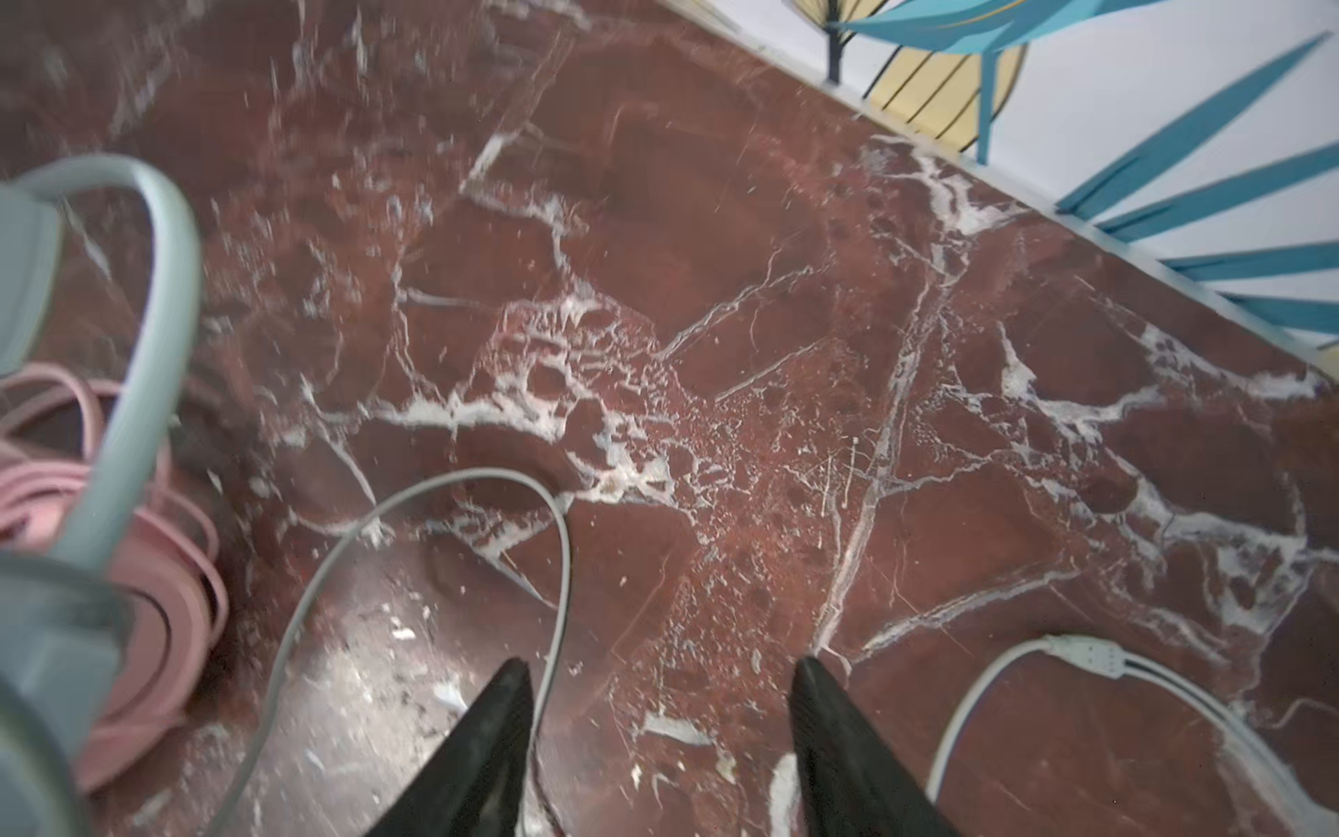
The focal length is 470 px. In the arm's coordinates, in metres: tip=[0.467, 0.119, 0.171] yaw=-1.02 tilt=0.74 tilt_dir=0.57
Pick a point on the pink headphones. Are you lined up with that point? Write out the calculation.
Pink headphones: pixel (164, 556)
Going straight down, the gripper lands at: (657, 601)
Offset right in the picture: about -0.237 m
Offset up in the picture: about 0.023 m
Picture right, in the arm's axes = (cos(yaw), sin(yaw)) = (cos(-1.02), sin(-1.02)) = (0.523, -0.852)
Picture up, in the arm's axes = (-sin(yaw), cos(yaw)) = (0.852, 0.523)
Move = offset right * picture right + offset up * picture up = -0.237 * (0.523, -0.852) + 0.023 * (0.852, 0.523) = (-0.104, 0.214) m
Target = tip + move = (0.467, 0.119) + (-0.104, 0.214) = (0.363, 0.333) m
Distance to move = sqrt((-0.104)^2 + 0.214^2) = 0.238 m
Lined up (within 0.02 m)? 0.238 >= 0.02, so no
